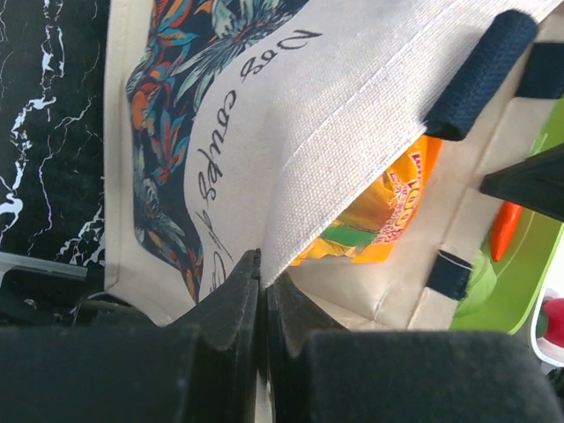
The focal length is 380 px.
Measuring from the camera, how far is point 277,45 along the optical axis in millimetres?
154

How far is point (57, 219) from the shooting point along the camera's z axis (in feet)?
1.184

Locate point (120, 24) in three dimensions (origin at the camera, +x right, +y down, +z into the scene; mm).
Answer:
(-147, -170, 339)

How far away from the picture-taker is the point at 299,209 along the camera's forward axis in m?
0.113

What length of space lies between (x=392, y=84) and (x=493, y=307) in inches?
20.84

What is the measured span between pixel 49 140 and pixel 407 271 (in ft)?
1.135

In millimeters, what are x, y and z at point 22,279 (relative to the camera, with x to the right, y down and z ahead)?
(-251, 66, 355)

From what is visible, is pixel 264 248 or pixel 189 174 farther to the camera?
pixel 189 174

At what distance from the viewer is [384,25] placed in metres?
0.128

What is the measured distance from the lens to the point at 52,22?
0.337 m

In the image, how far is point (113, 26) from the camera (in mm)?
338

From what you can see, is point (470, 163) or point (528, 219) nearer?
point (470, 163)

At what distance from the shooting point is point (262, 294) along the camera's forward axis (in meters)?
0.103

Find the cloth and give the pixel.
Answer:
[324, 115]

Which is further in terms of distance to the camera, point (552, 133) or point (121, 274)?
point (552, 133)

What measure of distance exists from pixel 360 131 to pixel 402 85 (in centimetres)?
2.0

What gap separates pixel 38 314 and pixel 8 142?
163 millimetres

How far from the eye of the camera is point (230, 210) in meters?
0.158
